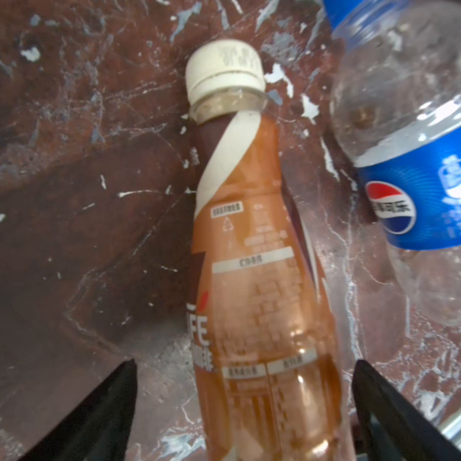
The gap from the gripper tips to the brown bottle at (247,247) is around 1.8 inches.
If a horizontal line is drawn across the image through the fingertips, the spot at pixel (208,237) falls above it.
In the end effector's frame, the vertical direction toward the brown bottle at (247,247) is up.
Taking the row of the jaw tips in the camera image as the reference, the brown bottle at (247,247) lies above it.
